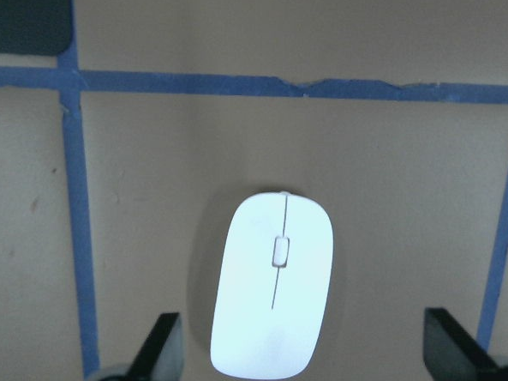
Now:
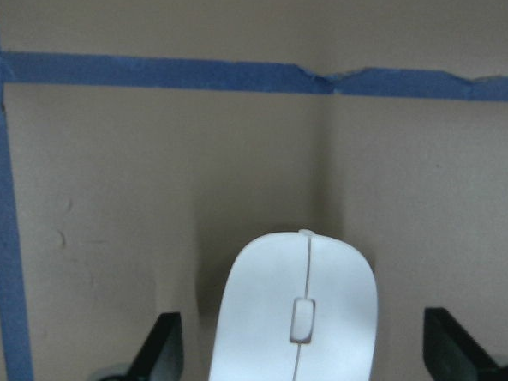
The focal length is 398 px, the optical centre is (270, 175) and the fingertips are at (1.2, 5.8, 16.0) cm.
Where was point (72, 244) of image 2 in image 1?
[124, 201]
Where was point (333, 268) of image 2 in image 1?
[303, 217]
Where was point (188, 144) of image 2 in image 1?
[203, 132]
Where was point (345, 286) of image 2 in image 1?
[311, 229]
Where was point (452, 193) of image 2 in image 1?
[389, 166]
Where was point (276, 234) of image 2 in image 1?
[263, 193]
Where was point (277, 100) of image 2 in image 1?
[264, 102]
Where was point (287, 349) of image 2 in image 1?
[269, 271]
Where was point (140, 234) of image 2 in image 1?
[170, 194]
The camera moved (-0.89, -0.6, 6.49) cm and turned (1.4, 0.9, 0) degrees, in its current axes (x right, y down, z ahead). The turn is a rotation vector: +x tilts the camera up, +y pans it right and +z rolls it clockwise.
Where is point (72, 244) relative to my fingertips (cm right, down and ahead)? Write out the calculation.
Match in image 1: (124, 201)
Lens distortion: small
With the camera's turn undone = (124, 201) rotated by (-1.4, -0.9, 0) degrees = (117, 211)
Shift in x = 117 - 72 = 45 px
Pixels from centre = 117 - 270 = -153 px
Depth = (focal length × move right - pixels from centre × move ahead) / shift = (398 × (-0.89) - (-153) × 6.49) / 45 = (-354.22 - (-992.97)) / 45 = 638.75 / 45 = 14.2 cm
Right of the camera = (x - centre x) × depth / focal length = (72 - 270) × 14.2 / 398 = -7.1 cm
Down from the camera = (y - centre y) × depth / focal length = (244 - 175) × 14.2 / 398 = 2.5 cm
From the fingertips = (right, down, depth) - fingertips = (-7.1, 2.5, 14.2) - (1.2, 5.8, 16.0) = (-8.3, -3.3, -1.8) cm
Between the fingers? no
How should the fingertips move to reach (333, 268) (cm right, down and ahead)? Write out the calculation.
Match in image 1: (303, 217)
Lens distortion: small
With the camera's turn undone = (303, 217) rotated by (-1.4, -0.9, 0) degrees = (297, 227)
Shift in y = 227 - 268 = -41 px
Pixels from centre = 227 - 175 = 52 px
Depth = (focal length × move down - pixels from centre × move ahead) / shift = (398 × (-0.6) - 52 × 6.49) / (-41) = (-238.8 - 337.48) / (-41) = -576.28 / (-41) = 14.1 cm
Right of the camera = (x - centre x) × depth / focal length = (333 - 270) × 14.1 / 398 = 2.2 cm
Down from the camera = (y - centre y) × depth / focal length = (268 - 175) × 14.1 / 398 = 3.3 cm
From the fingertips = (right, down, depth) - fingertips = (2.2, 3.3, 14.1) - (1.2, 5.8, 16.0) = (1.0, -2.5, -1.9) cm
Between the fingers? no
